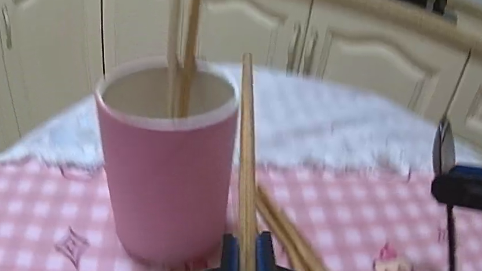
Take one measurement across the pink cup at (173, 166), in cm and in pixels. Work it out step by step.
Physical size ≈ 12.9 cm
Edges: (162, 62), (184, 263)
Size in pixels = √((184 − 162)² + (263 − 62)²) = 202 px
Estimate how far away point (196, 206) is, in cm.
20.1
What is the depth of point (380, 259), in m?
0.25
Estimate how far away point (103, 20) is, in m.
1.22
